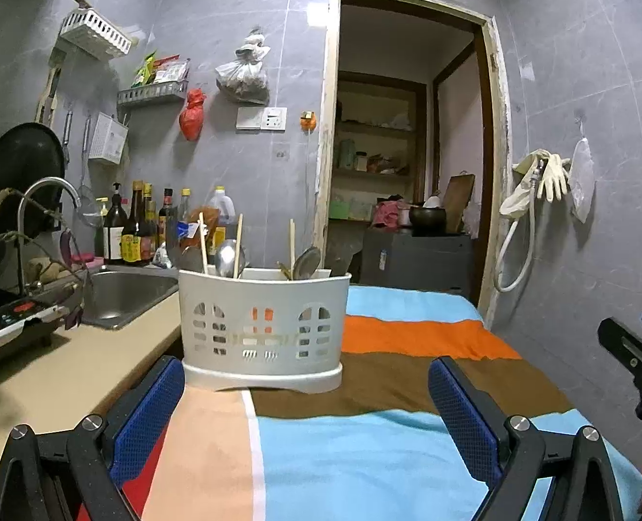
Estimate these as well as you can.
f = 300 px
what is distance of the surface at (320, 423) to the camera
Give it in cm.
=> About 24.7 centimetres.
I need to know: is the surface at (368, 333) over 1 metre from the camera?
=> No.
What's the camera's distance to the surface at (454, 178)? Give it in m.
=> About 1.691 metres.
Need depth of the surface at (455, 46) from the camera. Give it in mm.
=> About 1488 millimetres.
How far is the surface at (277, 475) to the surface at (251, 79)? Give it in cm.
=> About 101.5 centimetres.
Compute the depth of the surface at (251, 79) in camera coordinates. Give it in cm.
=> About 83.1 centimetres.
